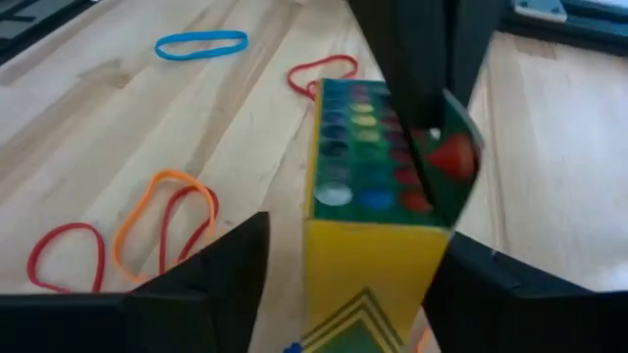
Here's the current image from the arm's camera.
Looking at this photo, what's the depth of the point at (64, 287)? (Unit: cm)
Looks like 15.0 cm.

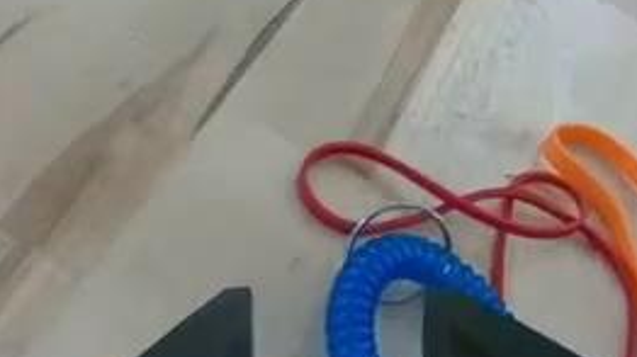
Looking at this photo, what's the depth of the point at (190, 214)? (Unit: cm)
Looks like 18.2 cm.

